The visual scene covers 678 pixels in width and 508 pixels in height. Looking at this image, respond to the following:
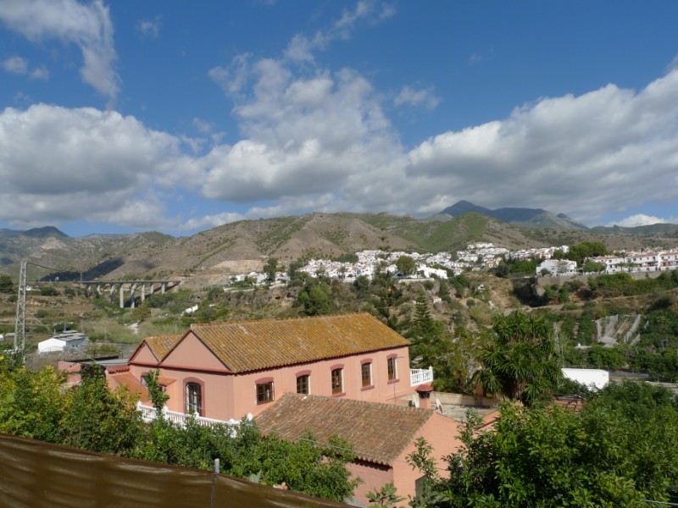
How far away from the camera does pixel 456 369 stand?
21500mm

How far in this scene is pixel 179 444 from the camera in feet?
25.3

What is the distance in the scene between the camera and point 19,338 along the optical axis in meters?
30.2

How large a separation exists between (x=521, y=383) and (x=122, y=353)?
28686 mm

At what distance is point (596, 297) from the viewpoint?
70.7 m

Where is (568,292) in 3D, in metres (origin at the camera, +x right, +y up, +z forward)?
(35.16, -5.91, 73.06)

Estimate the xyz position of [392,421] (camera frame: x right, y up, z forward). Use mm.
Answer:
(1246, -3875, 11031)

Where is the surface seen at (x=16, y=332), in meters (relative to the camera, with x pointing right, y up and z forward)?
(-17.21, -4.18, 25.42)

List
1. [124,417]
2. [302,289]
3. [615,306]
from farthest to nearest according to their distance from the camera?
[302,289], [615,306], [124,417]

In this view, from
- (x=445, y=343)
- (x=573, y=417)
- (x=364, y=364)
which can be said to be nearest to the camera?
(x=573, y=417)

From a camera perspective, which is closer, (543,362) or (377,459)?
(377,459)

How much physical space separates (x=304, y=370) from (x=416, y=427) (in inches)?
221

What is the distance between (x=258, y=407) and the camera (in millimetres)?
13812

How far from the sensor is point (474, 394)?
1962 centimetres

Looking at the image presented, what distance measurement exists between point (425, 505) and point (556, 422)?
168cm

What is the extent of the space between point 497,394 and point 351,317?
6.51 metres

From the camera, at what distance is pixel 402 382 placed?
61.5 feet

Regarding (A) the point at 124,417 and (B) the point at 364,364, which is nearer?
(A) the point at 124,417

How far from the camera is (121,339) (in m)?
45.0

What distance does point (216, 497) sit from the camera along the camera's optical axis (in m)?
3.05

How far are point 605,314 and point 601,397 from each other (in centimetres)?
5102

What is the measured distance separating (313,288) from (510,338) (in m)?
53.7
